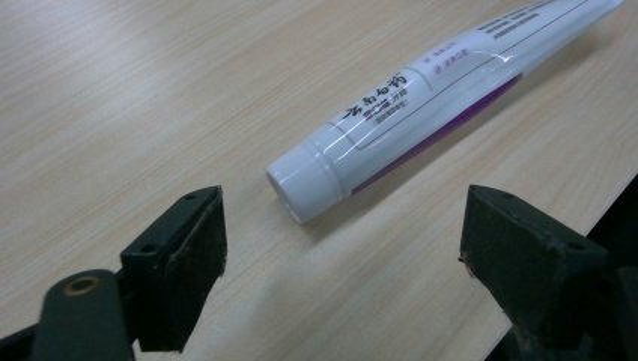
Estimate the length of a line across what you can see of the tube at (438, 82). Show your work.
Physical size ≈ 3.5 cm
Edges: (420, 56), (464, 120)
Size in pixels = √((464 − 420)² + (120 − 56)²) = 78 px
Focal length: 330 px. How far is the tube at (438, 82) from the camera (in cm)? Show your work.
Depth = focal length × physical size / size in pixels = 330 × 3.5 / 78 = 14.8 cm
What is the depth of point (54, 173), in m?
0.159
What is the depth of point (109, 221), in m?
0.145
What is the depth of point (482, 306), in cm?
11.9
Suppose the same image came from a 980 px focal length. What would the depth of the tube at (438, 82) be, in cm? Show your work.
Depth = focal length × physical size / size in pixels = 980 × 3.5 / 78 = 44.0 cm
